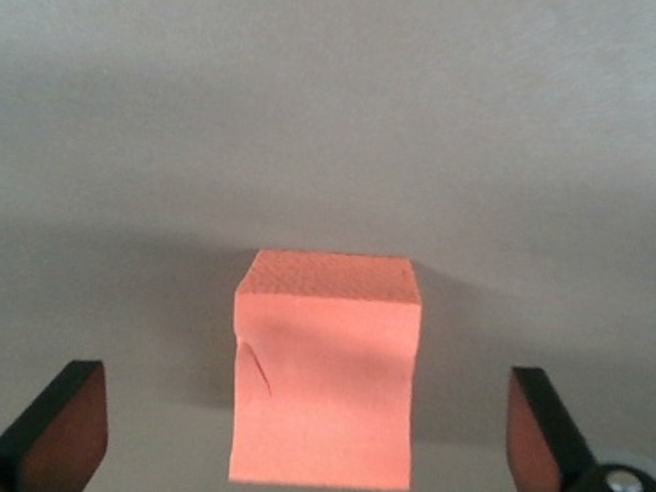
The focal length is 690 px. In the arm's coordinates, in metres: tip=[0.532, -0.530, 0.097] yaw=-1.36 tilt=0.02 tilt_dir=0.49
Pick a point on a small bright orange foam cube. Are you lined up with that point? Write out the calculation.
Small bright orange foam cube: at (325, 371)
Where the gripper would land: (318, 336)
Gap right in the image: about 0.002 m
Gap up in the image: about -0.011 m
Image right, in the arm's axes = (cos(yaw), sin(yaw)) = (cos(-1.36), sin(-1.36)) = (0.209, -0.978)
Image up, in the arm's axes = (-sin(yaw), cos(yaw)) = (0.978, 0.209)
Move = gap right * image right + gap up * image up = 0.002 * (0.209, -0.978) + (-0.011) * (0.978, 0.209) = (-0.010, -0.004) m
Target = tip + move = (0.532, -0.530) + (-0.010, -0.004) = (0.522, -0.534) m
Distance to move = sqrt((-0.010)^2 + (-0.004)^2) = 0.011 m
Lined up (within 0.02 m)? 0.011 < 0.02, so yes
